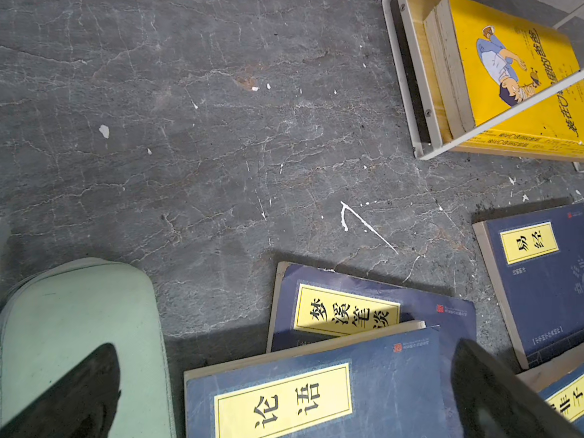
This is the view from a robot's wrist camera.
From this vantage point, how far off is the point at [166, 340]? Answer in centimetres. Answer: 23.0 centimetres
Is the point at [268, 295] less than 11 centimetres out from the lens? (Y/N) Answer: N
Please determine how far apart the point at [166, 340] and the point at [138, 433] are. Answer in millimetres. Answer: 54 millimetres
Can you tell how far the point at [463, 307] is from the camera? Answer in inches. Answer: 11.9 inches
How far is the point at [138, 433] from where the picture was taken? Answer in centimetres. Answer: 18.3 centimetres
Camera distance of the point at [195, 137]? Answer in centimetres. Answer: 26.6 centimetres
